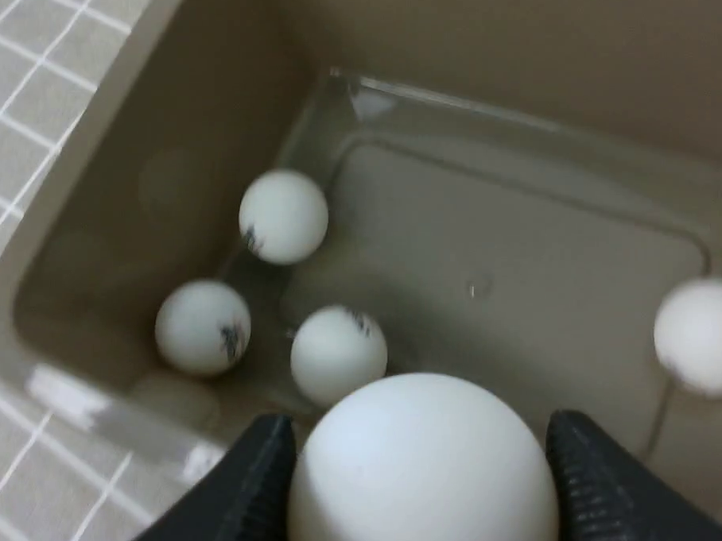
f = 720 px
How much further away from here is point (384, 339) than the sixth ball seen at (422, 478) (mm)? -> 232 millimetres
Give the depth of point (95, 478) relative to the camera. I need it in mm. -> 355 millimetres
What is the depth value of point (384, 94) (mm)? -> 372 millimetres
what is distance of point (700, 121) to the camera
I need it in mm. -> 306 millimetres
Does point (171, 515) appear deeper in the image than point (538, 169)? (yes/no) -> no
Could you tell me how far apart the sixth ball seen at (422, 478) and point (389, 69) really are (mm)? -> 303 millimetres
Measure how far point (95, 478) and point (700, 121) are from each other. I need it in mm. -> 323 millimetres
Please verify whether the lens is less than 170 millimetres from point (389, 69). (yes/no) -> no
